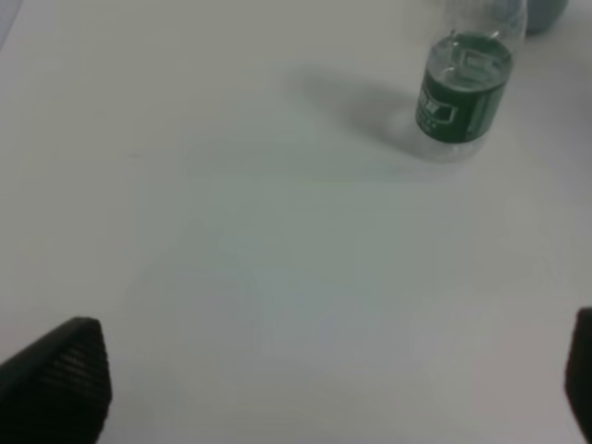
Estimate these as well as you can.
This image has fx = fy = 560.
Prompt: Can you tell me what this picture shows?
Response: A clear plastic bottle with a green label stands on a mostly bare white surface, with part of another greyish-green object behind it and dark gripper tips at the lower corners.

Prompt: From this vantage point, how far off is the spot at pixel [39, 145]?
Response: The depth is 426 millimeters.

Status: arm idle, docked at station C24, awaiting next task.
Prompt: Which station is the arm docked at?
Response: Station C24

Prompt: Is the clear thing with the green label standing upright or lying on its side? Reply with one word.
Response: Upright

